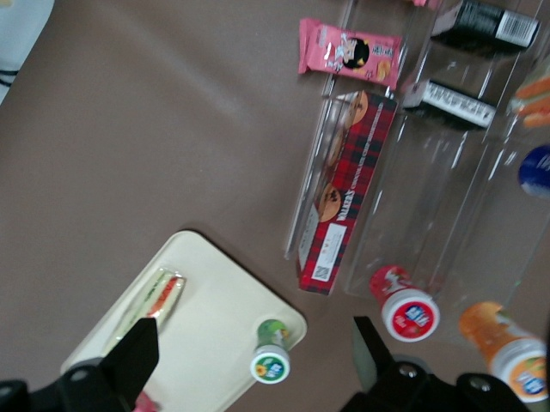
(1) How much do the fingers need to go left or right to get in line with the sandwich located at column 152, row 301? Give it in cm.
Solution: 18.5cm left.
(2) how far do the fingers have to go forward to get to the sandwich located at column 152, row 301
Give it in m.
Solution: 0.333m.
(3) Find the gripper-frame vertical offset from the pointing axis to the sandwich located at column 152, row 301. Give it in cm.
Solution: 13.6cm down.
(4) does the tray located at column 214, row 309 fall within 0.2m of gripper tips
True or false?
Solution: False.
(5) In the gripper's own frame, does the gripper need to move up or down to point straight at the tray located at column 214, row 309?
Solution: Down.
